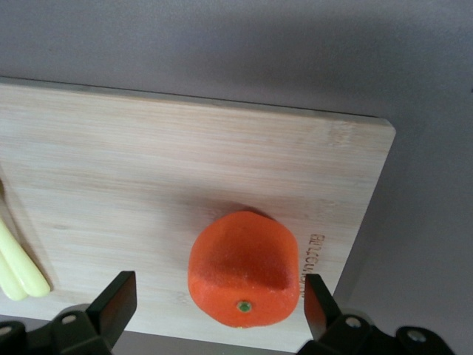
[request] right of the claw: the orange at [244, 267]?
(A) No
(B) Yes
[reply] B
